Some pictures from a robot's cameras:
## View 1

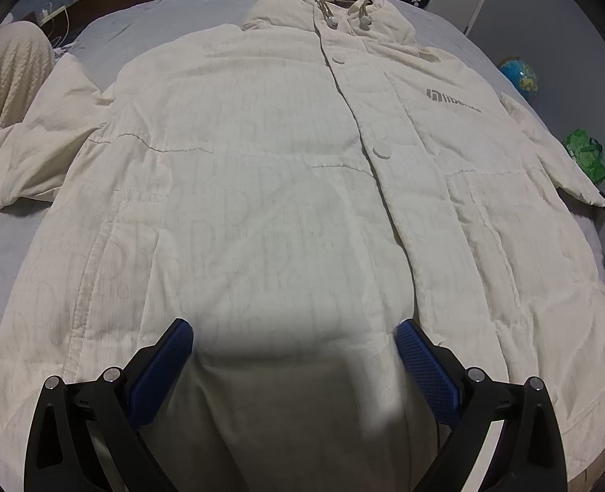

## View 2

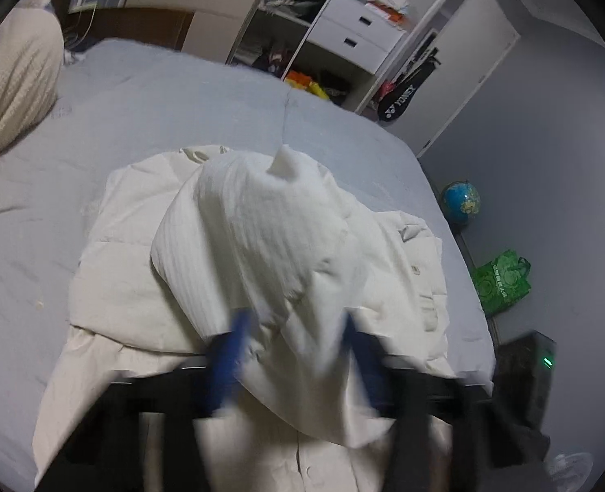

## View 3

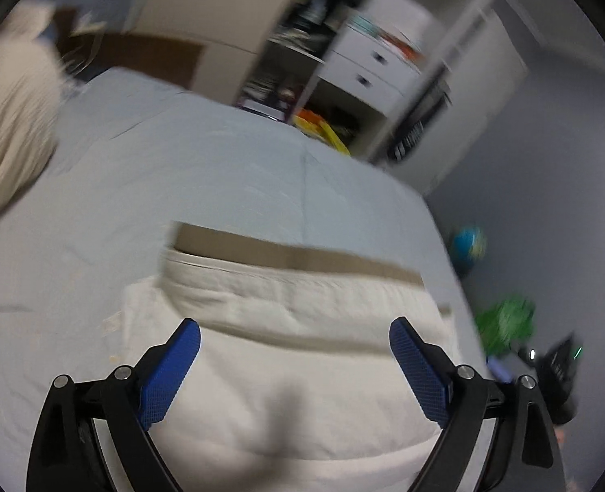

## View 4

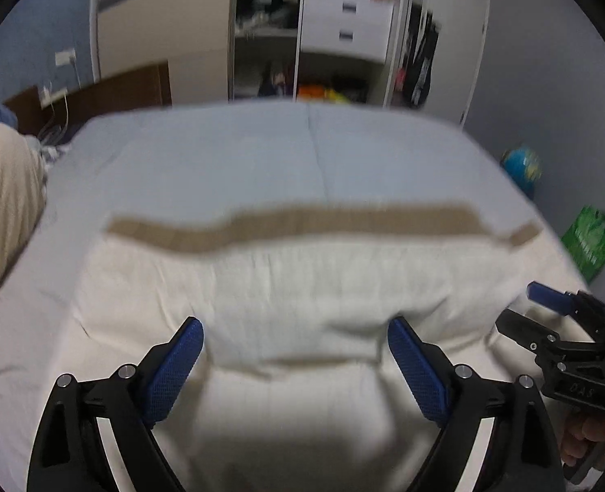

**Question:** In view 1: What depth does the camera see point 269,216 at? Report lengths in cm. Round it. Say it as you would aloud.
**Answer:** twelve centimetres

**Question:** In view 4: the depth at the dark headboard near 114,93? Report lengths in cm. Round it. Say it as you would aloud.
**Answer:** sixty-five centimetres

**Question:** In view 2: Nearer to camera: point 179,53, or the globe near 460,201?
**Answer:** point 179,53

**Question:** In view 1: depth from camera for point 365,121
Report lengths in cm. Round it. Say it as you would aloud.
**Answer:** eighteen centimetres

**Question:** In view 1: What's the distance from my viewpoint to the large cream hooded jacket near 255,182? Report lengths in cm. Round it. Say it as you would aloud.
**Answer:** thirteen centimetres

